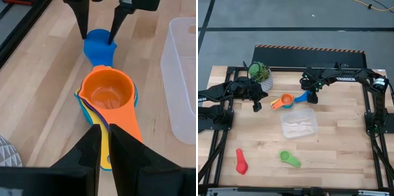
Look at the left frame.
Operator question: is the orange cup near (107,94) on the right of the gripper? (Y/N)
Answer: Y.
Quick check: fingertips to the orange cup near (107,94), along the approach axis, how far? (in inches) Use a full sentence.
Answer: In the gripper's forward direction, the gap from the tips to the orange cup near (107,94) measures 6.4 inches.
